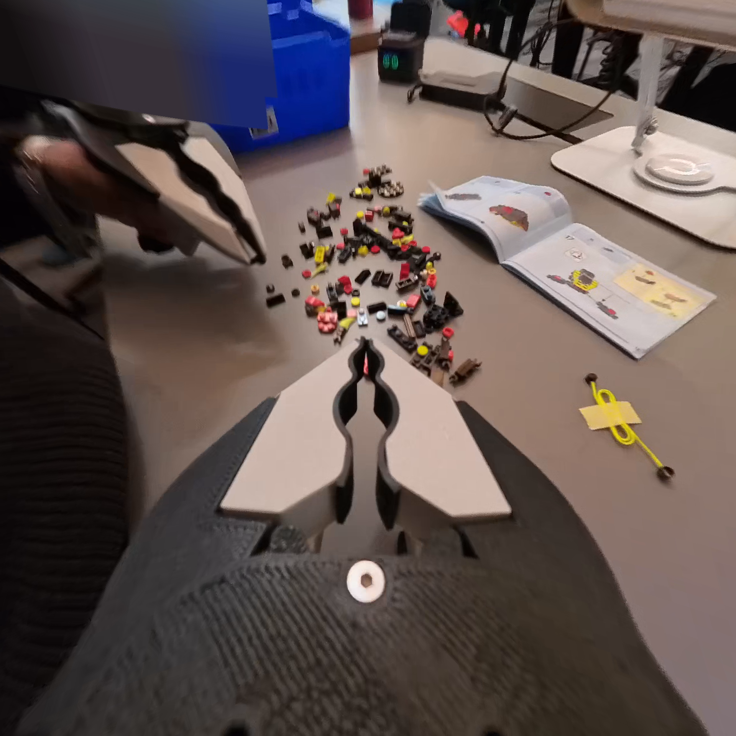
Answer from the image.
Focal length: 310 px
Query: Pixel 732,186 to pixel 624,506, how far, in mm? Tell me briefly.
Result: Close to 381 millimetres.
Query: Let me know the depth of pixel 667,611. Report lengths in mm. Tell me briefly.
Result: About 150 millimetres from the camera.
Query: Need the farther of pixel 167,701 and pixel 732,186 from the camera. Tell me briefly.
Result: Looks like pixel 732,186.
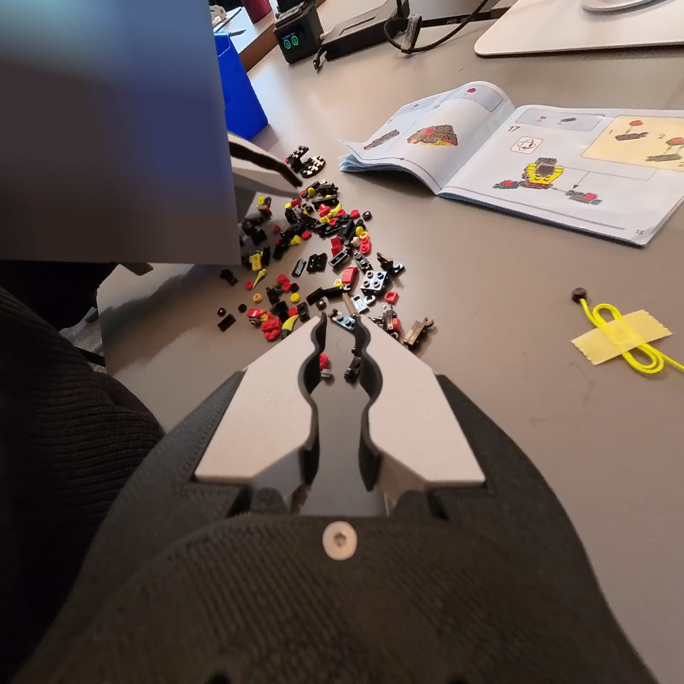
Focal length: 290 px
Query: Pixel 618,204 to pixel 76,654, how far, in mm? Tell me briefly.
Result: Close to 265 millimetres.
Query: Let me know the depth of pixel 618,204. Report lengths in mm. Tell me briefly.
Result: About 167 millimetres from the camera.
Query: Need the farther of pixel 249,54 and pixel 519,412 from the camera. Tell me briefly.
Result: Looks like pixel 249,54.
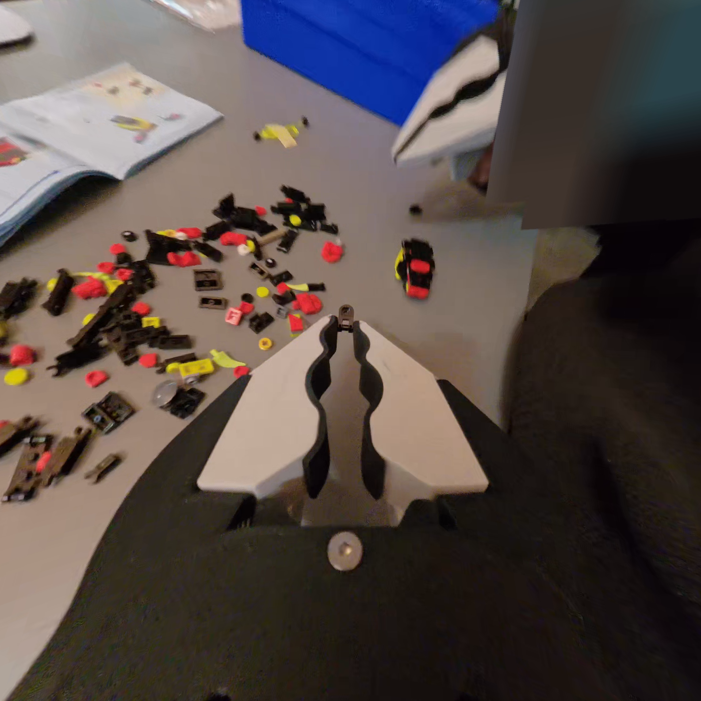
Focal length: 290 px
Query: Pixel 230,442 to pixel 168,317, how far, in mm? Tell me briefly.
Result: Close to 146 millimetres.
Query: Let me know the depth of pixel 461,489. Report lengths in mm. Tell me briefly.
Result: About 64 millimetres from the camera.
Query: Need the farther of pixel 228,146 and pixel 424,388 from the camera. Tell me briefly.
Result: Looks like pixel 228,146.
